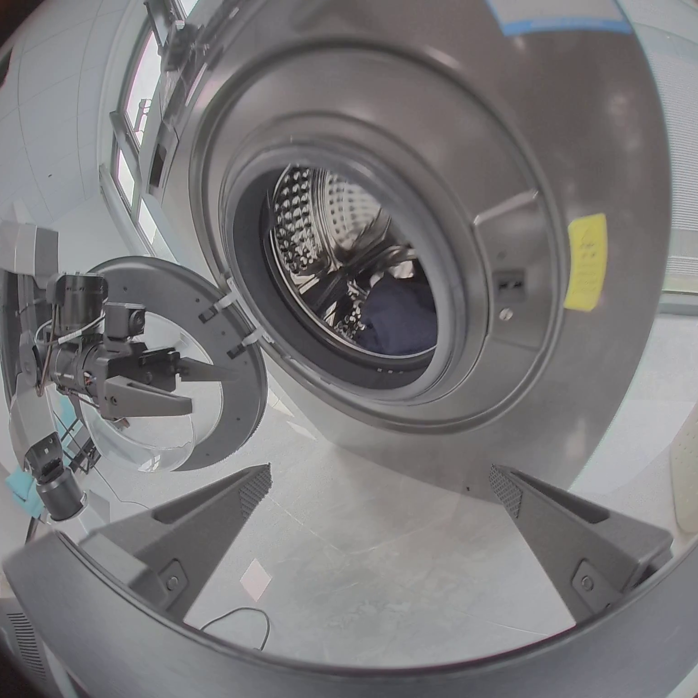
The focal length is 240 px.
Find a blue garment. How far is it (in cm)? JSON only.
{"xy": [399, 316], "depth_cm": 36.1}
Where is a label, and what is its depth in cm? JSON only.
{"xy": [578, 299], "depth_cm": 10.8}
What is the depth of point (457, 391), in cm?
22.8
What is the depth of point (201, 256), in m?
0.321
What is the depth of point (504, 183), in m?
0.097
